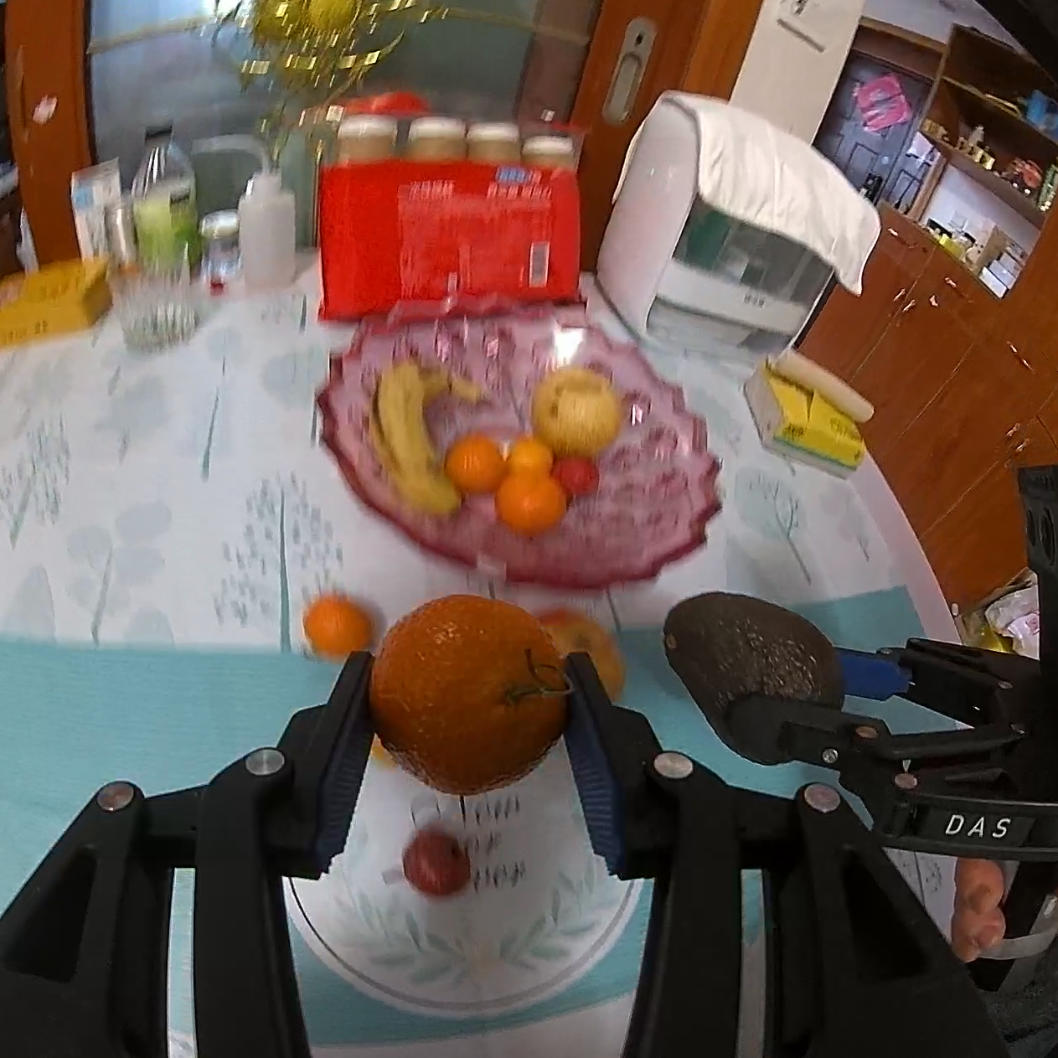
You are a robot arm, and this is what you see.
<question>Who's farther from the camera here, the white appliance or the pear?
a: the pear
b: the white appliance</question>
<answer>b</answer>
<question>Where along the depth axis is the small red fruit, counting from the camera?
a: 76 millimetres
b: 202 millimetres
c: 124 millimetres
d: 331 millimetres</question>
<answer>b</answer>
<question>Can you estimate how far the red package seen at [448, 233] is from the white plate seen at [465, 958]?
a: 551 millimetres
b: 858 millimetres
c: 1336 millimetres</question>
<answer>a</answer>
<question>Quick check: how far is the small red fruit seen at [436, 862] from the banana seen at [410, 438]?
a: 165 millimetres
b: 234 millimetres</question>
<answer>b</answer>
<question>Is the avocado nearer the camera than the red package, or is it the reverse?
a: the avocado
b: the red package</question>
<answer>a</answer>
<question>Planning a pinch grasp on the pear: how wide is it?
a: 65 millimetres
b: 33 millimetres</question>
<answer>a</answer>
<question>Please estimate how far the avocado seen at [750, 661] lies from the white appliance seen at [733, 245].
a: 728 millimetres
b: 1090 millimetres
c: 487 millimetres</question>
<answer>c</answer>
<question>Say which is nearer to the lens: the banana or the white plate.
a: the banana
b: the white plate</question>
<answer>b</answer>
